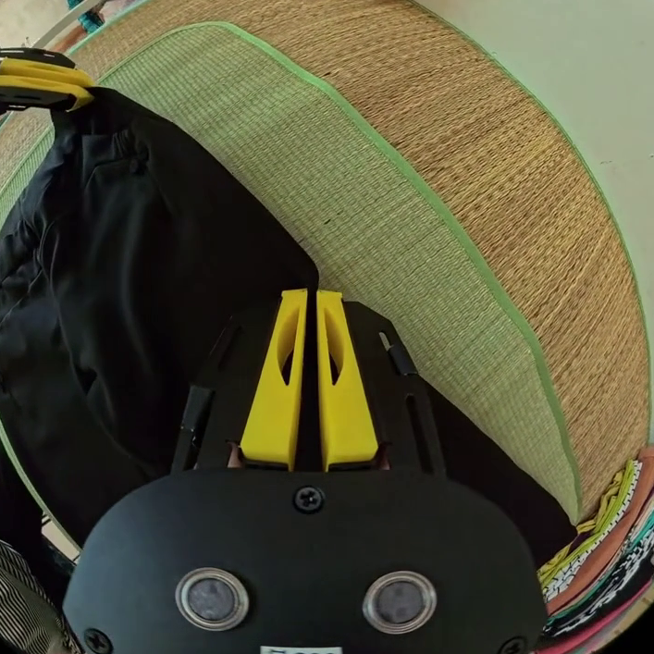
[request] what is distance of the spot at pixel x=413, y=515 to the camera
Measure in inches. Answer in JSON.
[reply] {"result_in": 1.8}
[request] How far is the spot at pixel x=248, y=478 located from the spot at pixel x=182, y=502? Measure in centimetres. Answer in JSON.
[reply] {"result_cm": 1.6}
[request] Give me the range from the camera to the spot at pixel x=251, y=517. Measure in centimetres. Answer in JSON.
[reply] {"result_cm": 4.3}
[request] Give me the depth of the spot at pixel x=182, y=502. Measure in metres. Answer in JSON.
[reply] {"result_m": 0.043}
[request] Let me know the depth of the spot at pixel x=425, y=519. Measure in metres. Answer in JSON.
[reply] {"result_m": 0.045}
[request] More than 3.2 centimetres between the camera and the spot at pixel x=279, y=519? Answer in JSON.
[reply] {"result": true}
